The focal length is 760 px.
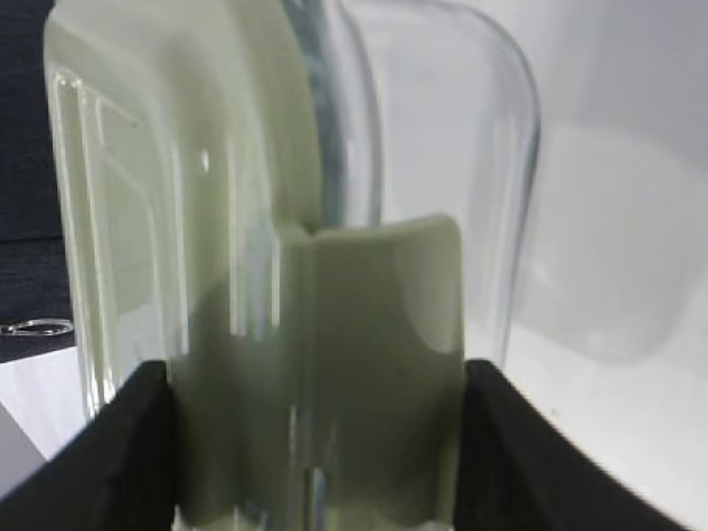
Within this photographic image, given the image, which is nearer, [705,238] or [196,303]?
[196,303]

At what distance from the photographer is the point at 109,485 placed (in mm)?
81

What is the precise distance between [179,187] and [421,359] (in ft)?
0.124

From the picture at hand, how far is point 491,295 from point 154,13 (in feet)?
0.451

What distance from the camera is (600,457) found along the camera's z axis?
0.640 ft

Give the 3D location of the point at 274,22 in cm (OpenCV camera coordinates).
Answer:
(-0.9, -2.9, 8.9)

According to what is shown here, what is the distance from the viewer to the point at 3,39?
1.176 ft

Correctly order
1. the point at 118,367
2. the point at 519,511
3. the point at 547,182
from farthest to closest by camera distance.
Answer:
the point at 547,182
the point at 118,367
the point at 519,511

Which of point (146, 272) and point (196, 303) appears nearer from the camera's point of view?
point (196, 303)

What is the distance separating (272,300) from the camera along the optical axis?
0.090 meters

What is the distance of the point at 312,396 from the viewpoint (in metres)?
0.093

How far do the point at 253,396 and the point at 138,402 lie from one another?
0.016 m

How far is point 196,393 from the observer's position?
10.4cm

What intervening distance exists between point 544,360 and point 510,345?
0.038ft

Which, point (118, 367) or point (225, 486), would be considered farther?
point (118, 367)

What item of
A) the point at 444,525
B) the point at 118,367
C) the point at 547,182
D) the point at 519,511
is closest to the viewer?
the point at 519,511

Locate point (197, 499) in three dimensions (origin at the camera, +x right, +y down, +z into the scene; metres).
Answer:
(-0.023, 0.034, 0.110)

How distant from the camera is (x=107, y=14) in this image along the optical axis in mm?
114

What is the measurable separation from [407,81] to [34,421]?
57.3cm

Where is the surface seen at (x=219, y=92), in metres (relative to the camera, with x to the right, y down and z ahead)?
(-0.016, -0.021, 0.091)

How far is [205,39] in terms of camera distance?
3.67 inches

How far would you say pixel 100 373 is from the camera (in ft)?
0.545

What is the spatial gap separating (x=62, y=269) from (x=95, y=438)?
281mm
